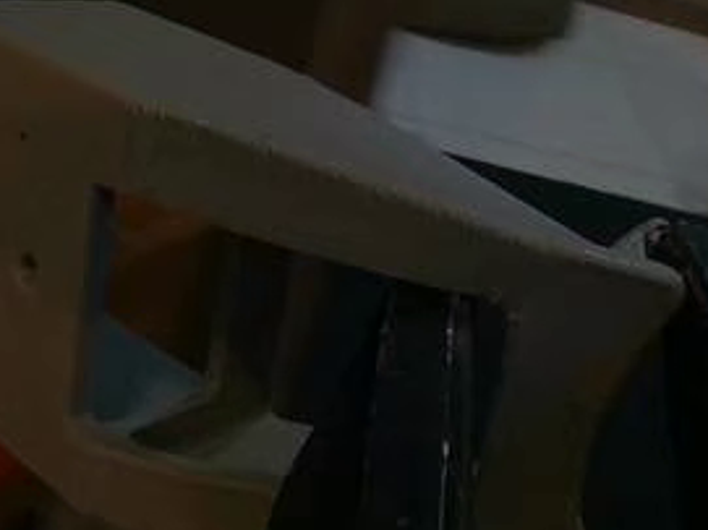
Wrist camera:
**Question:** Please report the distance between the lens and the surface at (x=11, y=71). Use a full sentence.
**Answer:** The estimated depth of the surface at (x=11, y=71) from the camera is 106 millimetres.

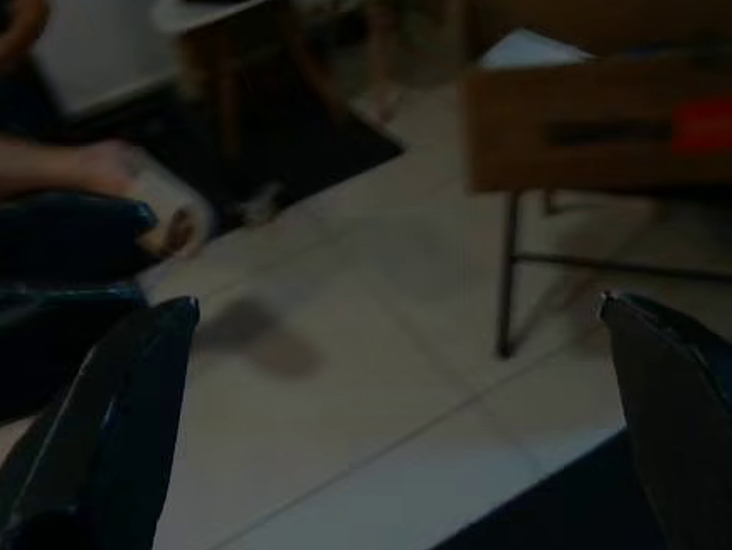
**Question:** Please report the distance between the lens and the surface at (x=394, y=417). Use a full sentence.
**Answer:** The estimated depth of the surface at (x=394, y=417) from the camera is 1060 millimetres.

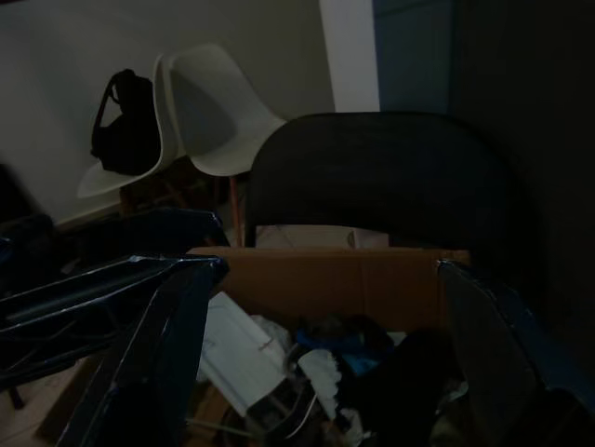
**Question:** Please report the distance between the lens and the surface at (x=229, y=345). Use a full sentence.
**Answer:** The estimated depth of the surface at (x=229, y=345) from the camera is 510 millimetres.

